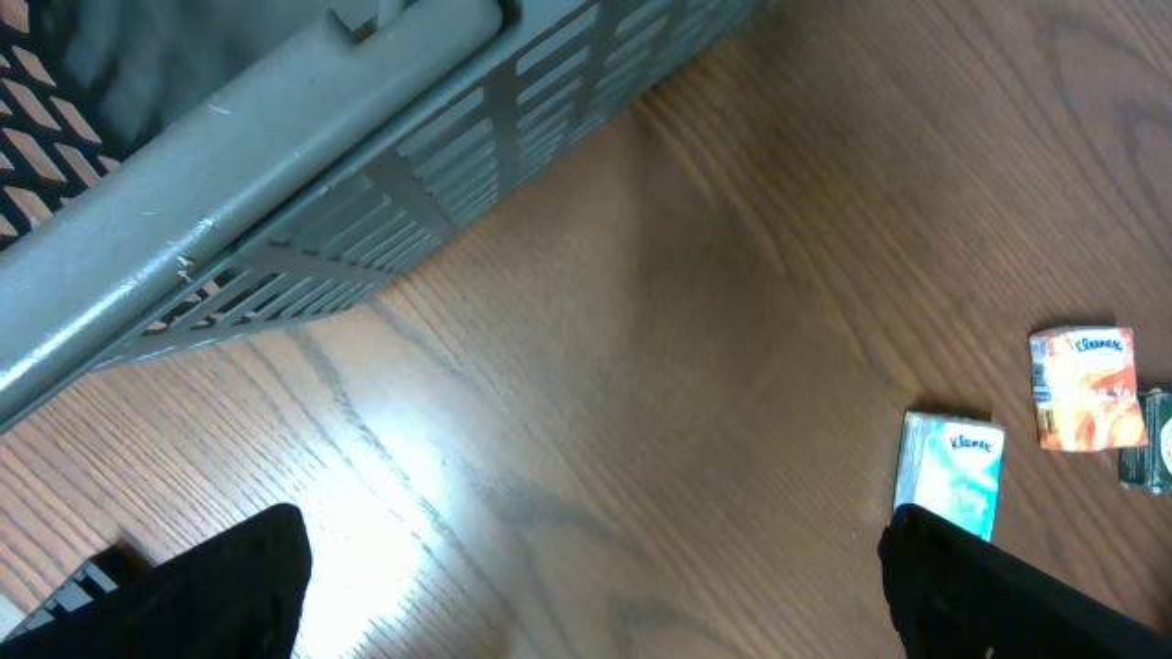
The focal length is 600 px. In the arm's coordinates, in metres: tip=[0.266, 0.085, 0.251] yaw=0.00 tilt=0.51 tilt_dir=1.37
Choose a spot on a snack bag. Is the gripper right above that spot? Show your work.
Snack bag: at (1085, 356)
Spot straight below the gripper: (539, 406)
Offset right in the image ≈ 0.326 m
Offset up in the image ≈ 0.034 m
Image right, in the arm's axes = (cos(yaw), sin(yaw)) = (cos(0.00), sin(0.00)) = (1.000, 0.000)
Image up, in the arm's axes = (-sin(yaw), cos(yaw)) = (0.000, 1.000)
Move = offset right * image right + offset up * image up = 0.326 * (1.000, 0.000) + 0.034 * (0.000, 1.000) = (0.326, 0.034) m
New position = tip + move = (0.266, 0.085) + (0.326, 0.034) = (0.592, 0.119) m
Distance to move = sqrt(0.326^2 + 0.034^2) = 0.328 m
Lined up (within 0.02 m)? 0.328 >= 0.02, so no
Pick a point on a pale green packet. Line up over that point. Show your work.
Pale green packet: at (949, 447)
Spot straight below the gripper: (539, 406)
Offset right in the image ≈ 0.238 m
Offset up in the image ≈ -0.021 m
Image right, in the arm's axes = (cos(yaw), sin(yaw)) = (cos(0.00), sin(0.00)) = (1.000, 0.000)
Image up, in the arm's axes = (-sin(yaw), cos(yaw)) = (0.000, 1.000)
Move = offset right * image right + offset up * image up = 0.238 * (1.000, 0.000) + (-0.021) * (0.000, 1.000) = (0.238, -0.021) m
New position = tip + move = (0.266, 0.085) + (0.238, -0.021) = (0.504, 0.064) m
Distance to move = sqrt(0.238^2 + (-0.021)^2) = 0.239 m
Lined up already (within 0.02 m)? 0.239 >= 0.02, so no
